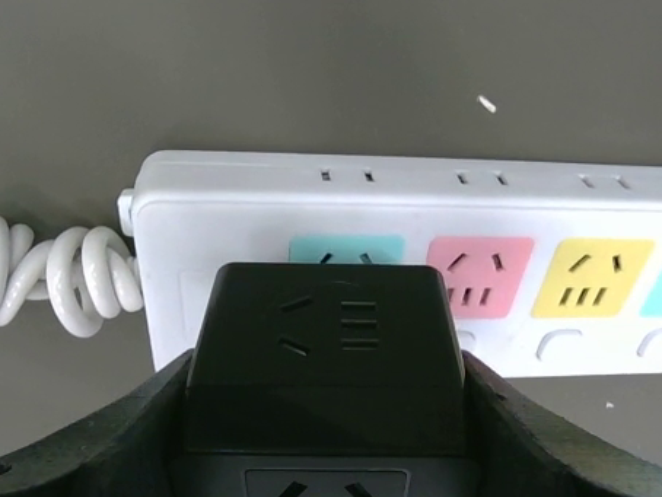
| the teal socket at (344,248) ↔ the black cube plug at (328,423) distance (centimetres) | 7 |
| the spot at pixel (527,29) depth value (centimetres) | 17 |
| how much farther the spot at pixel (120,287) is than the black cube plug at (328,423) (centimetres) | 7 |
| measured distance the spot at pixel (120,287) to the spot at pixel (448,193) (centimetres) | 10 |
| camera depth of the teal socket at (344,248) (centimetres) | 17 |
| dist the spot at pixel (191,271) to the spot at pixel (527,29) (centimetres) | 12 |
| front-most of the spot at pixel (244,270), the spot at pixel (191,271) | spot at pixel (244,270) |
